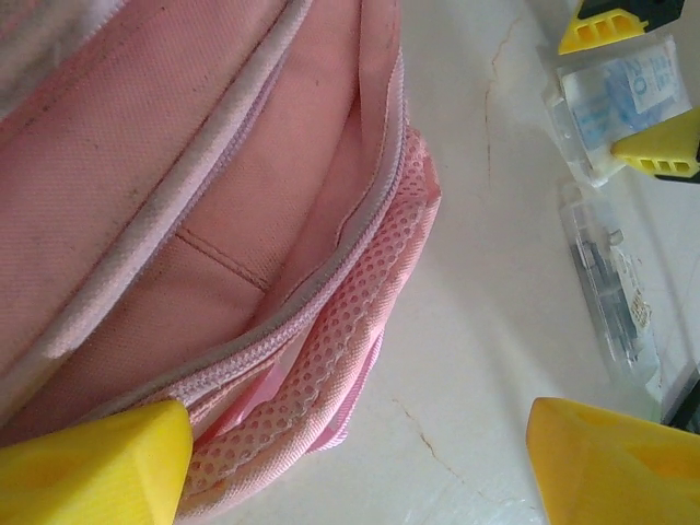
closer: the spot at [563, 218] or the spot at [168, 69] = The spot at [168, 69]
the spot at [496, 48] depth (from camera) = 275 millimeters
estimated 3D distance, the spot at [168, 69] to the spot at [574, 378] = 281 millimeters
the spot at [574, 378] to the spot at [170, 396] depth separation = 181 millimeters
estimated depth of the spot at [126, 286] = 85 millimeters
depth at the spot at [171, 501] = 86 millimeters
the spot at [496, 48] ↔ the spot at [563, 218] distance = 120 millimeters
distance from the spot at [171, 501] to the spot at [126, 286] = 44 millimeters
